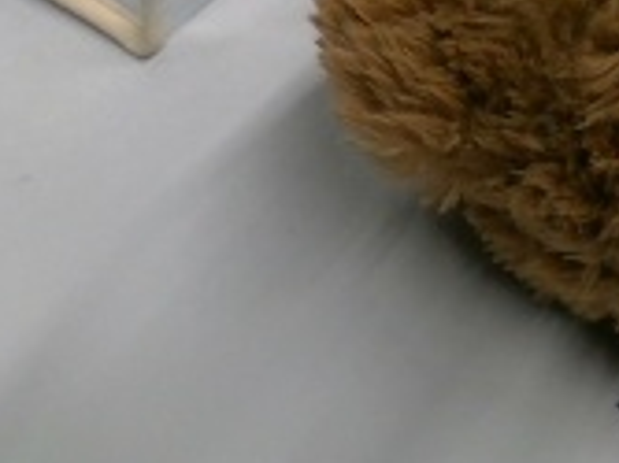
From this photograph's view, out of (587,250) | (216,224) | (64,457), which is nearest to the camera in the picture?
(587,250)

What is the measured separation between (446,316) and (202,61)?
0.116 metres

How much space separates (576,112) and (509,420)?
0.091 m

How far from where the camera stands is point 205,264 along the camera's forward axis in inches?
8.88

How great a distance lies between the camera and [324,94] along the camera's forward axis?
0.866 ft

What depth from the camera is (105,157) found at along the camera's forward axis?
0.241m

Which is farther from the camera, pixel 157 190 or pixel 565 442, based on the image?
pixel 157 190

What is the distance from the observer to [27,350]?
0.676 ft

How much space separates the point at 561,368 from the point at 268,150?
0.103 metres

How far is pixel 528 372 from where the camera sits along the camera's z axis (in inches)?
8.64

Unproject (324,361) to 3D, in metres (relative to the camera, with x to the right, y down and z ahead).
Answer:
(0.003, 0.034, 0.214)

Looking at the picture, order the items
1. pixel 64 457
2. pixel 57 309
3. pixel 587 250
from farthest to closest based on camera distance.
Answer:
pixel 57 309 → pixel 64 457 → pixel 587 250

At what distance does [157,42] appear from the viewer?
269 millimetres

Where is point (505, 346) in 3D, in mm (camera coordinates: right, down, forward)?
(51, 30, 223)

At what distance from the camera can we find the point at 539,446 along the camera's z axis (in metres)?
0.209

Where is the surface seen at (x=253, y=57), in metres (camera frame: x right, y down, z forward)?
(-0.019, -0.059, 0.270)

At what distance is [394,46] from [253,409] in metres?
0.096

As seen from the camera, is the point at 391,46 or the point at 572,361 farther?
the point at 572,361

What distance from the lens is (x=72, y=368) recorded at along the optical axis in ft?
0.671

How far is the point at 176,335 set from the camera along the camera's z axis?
21.3cm

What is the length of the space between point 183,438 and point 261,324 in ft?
0.123

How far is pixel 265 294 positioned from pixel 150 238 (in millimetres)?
37

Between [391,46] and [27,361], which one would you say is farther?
[27,361]
